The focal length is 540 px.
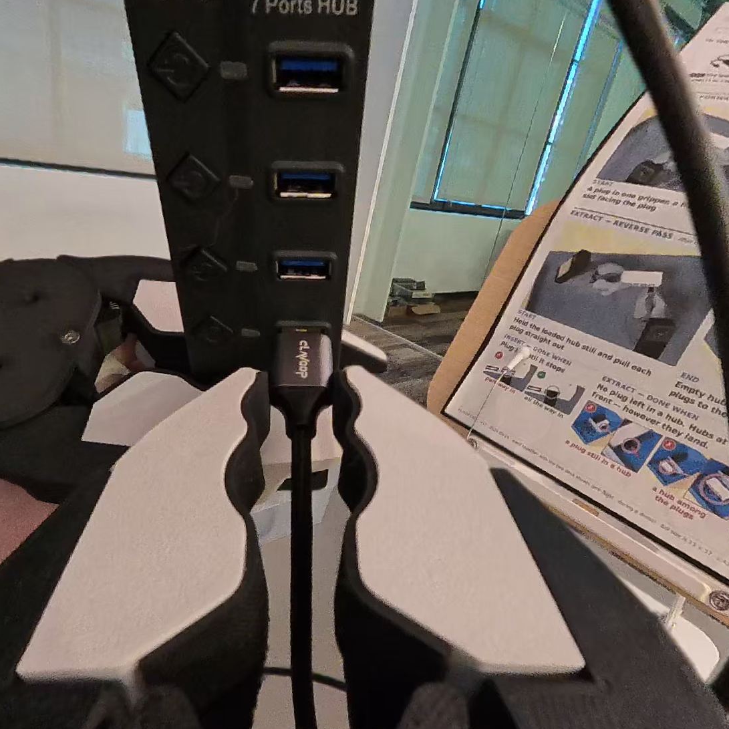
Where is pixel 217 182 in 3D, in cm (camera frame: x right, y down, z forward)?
(-3.3, -4.0, 12.0)

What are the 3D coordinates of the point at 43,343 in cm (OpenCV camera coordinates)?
(-10.1, -0.6, 15.8)

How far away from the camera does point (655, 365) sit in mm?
414

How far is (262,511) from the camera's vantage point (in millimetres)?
458

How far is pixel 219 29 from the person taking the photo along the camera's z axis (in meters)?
0.102

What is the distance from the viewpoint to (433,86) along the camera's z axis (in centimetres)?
350.2

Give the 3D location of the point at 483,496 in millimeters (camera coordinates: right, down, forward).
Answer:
(19, 22, 89)

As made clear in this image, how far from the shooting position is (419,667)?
6.6cm

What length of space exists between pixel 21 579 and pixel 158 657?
0.024 meters

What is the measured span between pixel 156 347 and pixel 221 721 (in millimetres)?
240

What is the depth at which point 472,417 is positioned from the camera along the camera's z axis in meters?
0.478

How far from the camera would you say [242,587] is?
0.069 m

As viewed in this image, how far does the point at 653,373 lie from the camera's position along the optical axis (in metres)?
0.414

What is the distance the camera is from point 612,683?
6.3 cm
